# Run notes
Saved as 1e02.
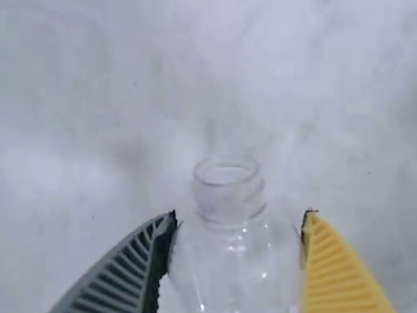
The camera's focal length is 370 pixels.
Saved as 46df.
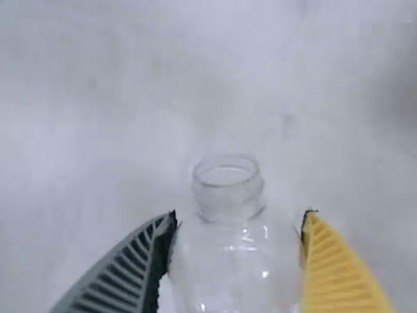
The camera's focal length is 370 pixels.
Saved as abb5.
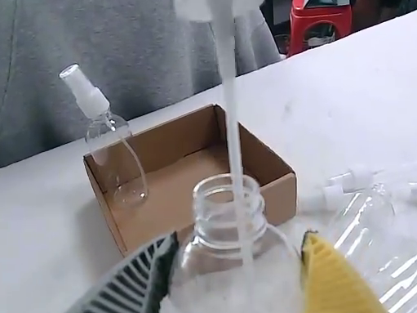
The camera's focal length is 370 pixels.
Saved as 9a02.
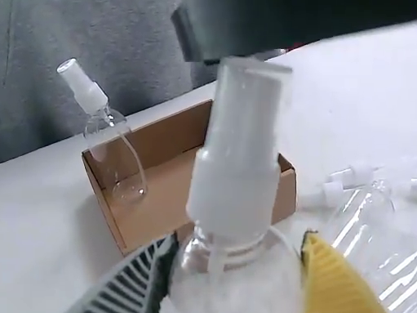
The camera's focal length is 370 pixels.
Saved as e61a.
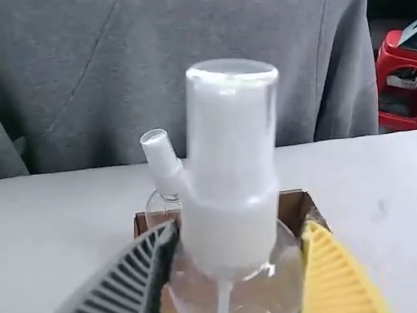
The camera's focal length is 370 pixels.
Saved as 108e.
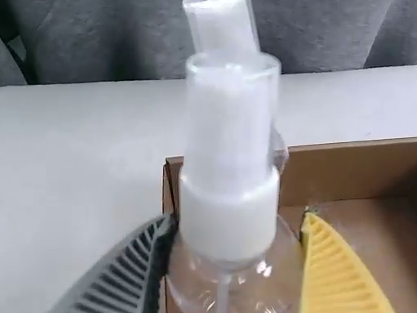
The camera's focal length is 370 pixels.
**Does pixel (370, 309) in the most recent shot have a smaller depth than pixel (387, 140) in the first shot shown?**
yes

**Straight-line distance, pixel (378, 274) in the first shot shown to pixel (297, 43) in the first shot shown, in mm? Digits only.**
103

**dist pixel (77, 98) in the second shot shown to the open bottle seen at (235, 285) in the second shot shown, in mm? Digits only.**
100

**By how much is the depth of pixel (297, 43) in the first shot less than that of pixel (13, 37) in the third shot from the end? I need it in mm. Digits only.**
291

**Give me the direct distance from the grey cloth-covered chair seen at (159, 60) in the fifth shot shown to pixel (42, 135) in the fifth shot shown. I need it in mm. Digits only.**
159

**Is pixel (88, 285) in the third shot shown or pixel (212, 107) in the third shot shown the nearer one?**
pixel (88, 285) in the third shot shown

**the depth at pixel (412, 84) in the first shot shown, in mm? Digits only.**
129

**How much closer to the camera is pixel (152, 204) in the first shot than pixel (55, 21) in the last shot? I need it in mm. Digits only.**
134

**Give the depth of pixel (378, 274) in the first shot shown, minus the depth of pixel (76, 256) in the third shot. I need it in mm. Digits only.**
-187

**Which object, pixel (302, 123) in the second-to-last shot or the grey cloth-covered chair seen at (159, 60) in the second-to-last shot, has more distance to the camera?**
pixel (302, 123) in the second-to-last shot

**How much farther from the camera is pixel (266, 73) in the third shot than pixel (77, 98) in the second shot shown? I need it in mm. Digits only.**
381

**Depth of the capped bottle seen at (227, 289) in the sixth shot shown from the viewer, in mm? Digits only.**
107

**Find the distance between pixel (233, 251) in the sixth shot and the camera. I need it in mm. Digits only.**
101

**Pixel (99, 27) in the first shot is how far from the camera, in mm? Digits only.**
125

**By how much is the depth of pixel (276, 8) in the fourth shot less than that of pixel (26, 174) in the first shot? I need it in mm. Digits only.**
78

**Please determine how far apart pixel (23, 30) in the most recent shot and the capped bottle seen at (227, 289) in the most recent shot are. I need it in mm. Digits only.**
273

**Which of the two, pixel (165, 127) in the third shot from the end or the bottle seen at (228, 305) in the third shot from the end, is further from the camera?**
pixel (165, 127) in the third shot from the end

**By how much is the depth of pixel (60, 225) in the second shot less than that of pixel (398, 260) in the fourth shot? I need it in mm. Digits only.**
103

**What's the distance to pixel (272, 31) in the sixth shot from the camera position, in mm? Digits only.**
283

